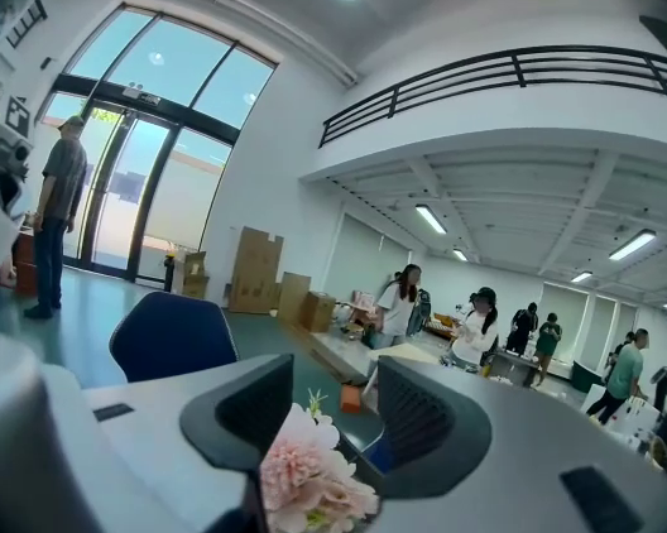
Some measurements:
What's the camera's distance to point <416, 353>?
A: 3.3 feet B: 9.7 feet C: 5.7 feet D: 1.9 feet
C
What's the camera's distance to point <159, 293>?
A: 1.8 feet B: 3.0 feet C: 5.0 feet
A
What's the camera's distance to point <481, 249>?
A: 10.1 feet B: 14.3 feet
B
